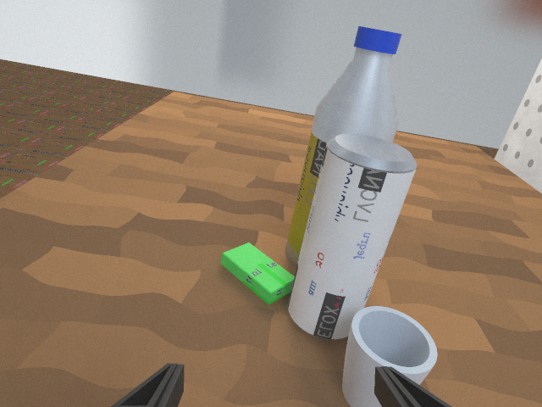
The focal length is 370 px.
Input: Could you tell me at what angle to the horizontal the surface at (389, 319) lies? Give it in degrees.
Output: 86
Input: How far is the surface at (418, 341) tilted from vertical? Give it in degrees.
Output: 4
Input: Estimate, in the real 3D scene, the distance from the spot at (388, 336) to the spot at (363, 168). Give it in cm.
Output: 10.6
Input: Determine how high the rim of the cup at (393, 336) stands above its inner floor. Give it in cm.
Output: 4.2
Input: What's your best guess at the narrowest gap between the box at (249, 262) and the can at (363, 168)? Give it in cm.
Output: 0.4
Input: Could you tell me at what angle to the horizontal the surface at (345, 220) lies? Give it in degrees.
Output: 90
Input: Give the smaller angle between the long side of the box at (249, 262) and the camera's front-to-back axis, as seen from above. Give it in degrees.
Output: 49
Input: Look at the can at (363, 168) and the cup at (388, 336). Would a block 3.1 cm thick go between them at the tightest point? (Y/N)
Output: N.
